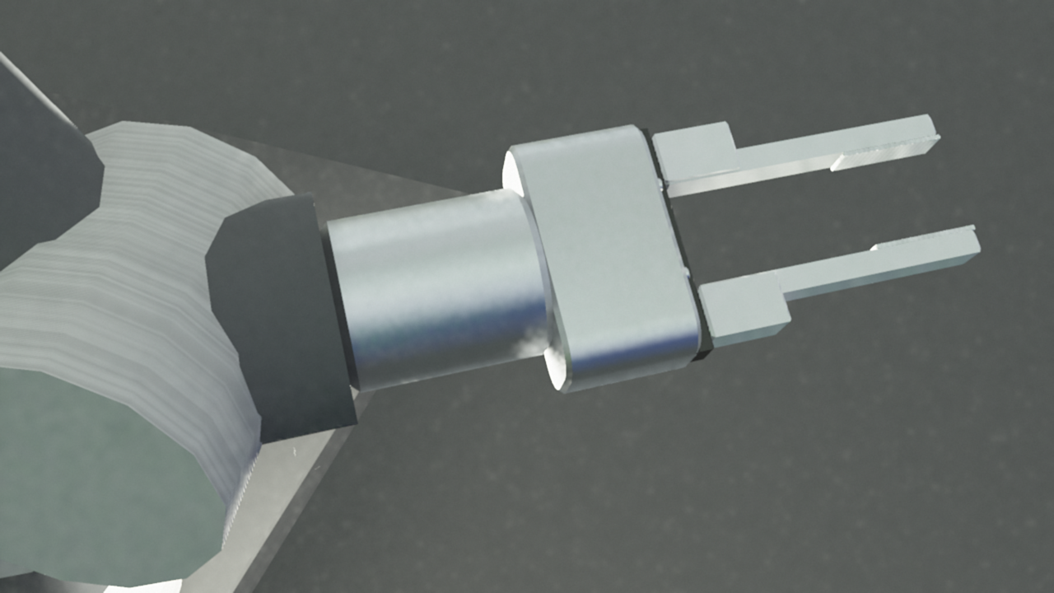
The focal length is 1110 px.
- Seen from the camera, which is farther off, the point at (118, 508) or the point at (660, 380)?
- the point at (660, 380)
- Does the camera see the point at (917, 229) from a shorter distance than the point at (185, 539)? True or false?
- false
- Identify whichever of the point at (231, 132) and the point at (144, 255) lies farther from the camera.
- the point at (231, 132)
